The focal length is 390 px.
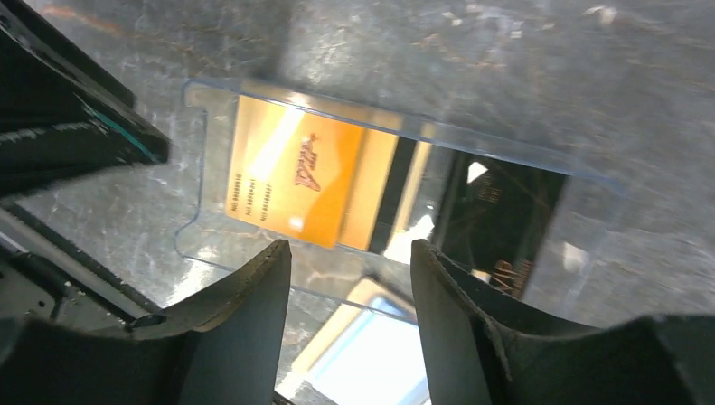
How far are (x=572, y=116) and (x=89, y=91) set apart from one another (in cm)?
22.5

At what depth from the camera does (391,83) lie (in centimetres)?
22.1

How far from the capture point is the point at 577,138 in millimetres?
212

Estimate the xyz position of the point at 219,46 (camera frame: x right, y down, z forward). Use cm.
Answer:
(-8.3, -9.3, 23.2)

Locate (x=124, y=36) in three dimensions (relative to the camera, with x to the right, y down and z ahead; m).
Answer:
(-0.146, -0.104, 0.241)

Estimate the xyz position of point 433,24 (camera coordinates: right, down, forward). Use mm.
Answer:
(40, -95, 207)

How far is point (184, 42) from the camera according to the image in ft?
0.77

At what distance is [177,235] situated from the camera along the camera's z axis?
28.1 centimetres

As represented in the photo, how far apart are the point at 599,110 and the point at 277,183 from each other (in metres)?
0.18

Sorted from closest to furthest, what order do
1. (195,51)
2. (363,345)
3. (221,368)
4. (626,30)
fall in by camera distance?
(221,368)
(626,30)
(195,51)
(363,345)

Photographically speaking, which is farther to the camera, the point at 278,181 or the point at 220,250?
the point at 220,250

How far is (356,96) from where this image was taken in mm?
227

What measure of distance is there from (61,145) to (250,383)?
12.3 centimetres

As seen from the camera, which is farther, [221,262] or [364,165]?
[221,262]

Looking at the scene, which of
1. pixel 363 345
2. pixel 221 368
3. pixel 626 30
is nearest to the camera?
pixel 221 368

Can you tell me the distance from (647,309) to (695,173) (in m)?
0.09

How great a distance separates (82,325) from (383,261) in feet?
0.88

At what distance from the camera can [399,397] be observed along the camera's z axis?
0.947 ft

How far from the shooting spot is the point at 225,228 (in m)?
0.27

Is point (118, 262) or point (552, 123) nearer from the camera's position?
point (552, 123)

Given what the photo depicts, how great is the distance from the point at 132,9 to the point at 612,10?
0.27 metres

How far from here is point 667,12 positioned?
187 millimetres

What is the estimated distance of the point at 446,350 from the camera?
9.0 cm
